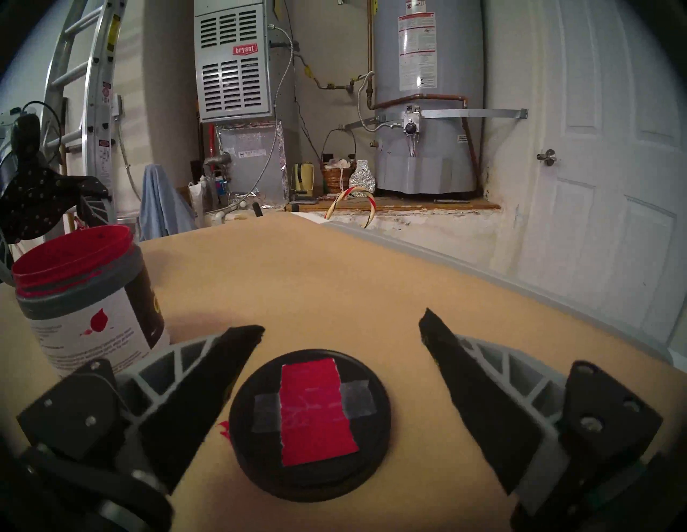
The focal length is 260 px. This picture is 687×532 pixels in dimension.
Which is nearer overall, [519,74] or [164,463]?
[164,463]

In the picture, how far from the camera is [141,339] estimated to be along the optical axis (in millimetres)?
116

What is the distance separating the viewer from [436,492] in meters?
0.082

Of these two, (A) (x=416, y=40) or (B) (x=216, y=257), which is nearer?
(B) (x=216, y=257)

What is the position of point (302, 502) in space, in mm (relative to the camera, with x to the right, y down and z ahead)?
(-14, 89, 81)

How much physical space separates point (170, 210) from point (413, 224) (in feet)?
3.656

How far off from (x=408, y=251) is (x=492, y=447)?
9.03 inches

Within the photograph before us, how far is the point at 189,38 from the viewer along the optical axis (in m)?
1.311

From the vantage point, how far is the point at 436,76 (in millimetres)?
1164

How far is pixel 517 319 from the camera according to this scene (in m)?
0.175

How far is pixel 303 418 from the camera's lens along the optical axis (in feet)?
0.345

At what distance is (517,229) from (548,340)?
130.4 centimetres

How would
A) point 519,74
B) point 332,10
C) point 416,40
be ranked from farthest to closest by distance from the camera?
point 332,10, point 416,40, point 519,74

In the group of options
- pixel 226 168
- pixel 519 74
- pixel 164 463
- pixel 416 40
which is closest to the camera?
pixel 164 463

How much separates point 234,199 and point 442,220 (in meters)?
1.136

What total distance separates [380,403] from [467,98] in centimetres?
149.2

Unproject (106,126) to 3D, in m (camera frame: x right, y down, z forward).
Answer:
(-0.981, -0.561, 0.896)

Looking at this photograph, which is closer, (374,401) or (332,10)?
(374,401)

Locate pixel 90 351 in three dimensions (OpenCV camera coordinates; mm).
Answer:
(-108, 40, 92)

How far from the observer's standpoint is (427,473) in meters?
0.090

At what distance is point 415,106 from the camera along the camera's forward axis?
120.6 centimetres

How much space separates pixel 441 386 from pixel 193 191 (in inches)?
59.19

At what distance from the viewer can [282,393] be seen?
117mm
